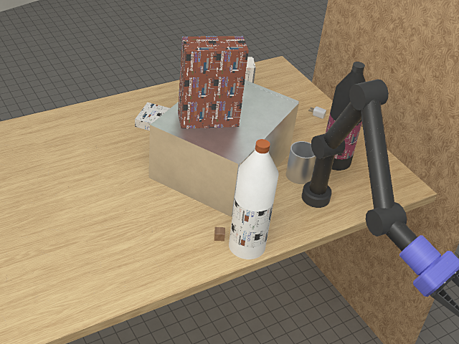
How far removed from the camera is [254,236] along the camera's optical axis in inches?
62.64

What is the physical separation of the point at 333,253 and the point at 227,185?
3.773ft

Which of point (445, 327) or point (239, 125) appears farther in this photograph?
point (445, 327)

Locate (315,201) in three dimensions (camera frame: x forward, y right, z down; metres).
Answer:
(1.778, 0.218, 0.074)

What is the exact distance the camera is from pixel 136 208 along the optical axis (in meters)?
1.733

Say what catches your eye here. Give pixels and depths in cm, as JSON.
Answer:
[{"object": "charger", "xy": [318, 112], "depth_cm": 208.9}, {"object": "mug", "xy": [300, 163], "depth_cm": 181.7}]

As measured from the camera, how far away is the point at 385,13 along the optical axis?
6.918ft

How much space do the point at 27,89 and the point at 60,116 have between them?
1.739 meters

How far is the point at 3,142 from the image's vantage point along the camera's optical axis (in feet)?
6.173

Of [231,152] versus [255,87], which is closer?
[231,152]

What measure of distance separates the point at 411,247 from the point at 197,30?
3.077m

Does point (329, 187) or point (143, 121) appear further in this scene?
point (143, 121)

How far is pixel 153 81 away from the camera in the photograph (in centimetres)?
377.9

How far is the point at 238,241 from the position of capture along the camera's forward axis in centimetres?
161.2

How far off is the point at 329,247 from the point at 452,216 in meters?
0.718

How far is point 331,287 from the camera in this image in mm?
2779

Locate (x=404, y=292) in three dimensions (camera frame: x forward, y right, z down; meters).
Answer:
(2.399, 0.598, 0.414)

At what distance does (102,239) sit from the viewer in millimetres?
1645
